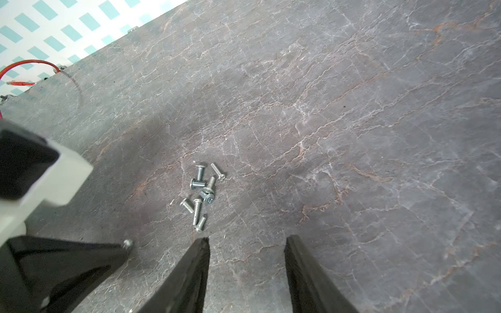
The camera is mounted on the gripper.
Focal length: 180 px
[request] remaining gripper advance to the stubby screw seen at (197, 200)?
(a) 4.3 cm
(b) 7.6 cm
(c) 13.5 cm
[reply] (b) 7.6 cm
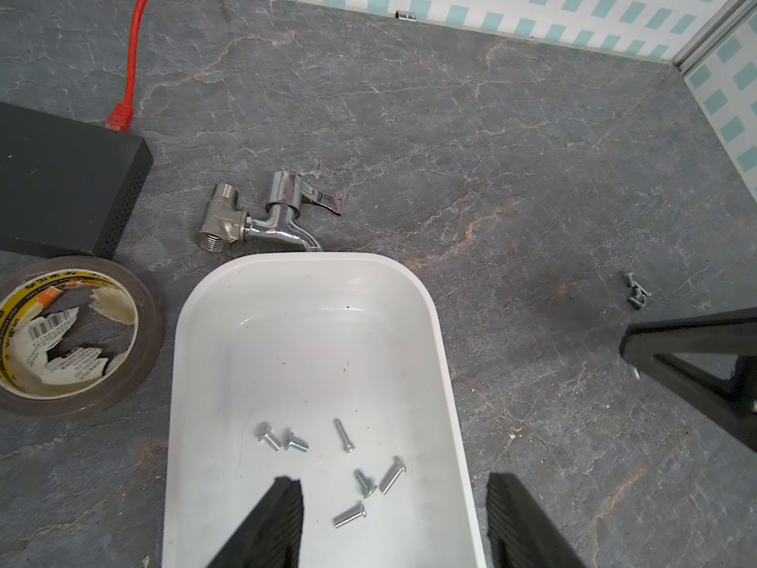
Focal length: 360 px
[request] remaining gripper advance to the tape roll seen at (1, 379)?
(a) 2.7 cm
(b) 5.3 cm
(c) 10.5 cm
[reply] (c) 10.5 cm
